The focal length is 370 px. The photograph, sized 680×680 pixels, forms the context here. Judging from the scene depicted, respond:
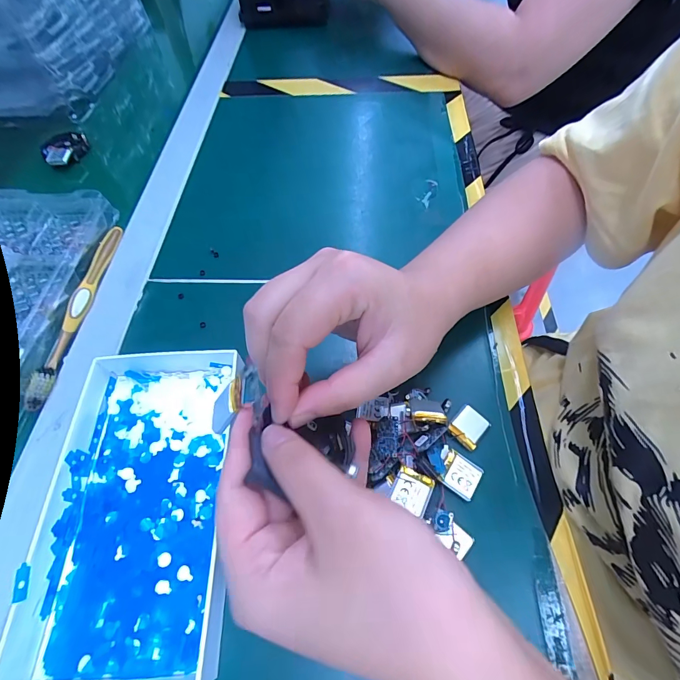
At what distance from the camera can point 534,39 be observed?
1.321 feet

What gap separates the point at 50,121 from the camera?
1.552ft

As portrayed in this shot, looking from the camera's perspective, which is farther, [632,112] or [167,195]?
[167,195]

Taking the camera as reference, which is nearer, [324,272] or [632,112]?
[324,272]

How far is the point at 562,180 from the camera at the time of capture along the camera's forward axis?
0.859 feet

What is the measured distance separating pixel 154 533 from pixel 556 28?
58.4 centimetres

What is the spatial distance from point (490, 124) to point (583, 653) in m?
0.680

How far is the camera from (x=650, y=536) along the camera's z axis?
19.7 cm

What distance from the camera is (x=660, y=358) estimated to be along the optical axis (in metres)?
0.199

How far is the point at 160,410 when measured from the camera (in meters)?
0.251

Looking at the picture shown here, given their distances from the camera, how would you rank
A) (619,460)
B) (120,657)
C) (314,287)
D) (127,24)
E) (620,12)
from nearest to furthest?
(314,287)
(120,657)
(619,460)
(620,12)
(127,24)

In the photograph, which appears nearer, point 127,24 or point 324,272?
point 324,272

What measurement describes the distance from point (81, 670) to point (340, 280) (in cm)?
23.4

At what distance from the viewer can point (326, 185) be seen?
14.88 inches

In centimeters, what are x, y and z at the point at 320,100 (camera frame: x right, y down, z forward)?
(-2.5, -30.0, 46.5)

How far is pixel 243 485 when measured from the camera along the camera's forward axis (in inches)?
6.22

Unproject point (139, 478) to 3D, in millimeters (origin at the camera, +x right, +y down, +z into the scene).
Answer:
(-125, 86, 231)

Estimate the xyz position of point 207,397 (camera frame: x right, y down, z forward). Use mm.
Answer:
(-91, 40, 255)

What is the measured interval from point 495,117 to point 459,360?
53.7 centimetres

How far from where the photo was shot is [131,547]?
21.3 cm

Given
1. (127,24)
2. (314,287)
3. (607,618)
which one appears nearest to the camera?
(314,287)

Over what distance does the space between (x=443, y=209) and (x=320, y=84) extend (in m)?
0.260

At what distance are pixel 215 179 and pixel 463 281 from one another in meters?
0.306
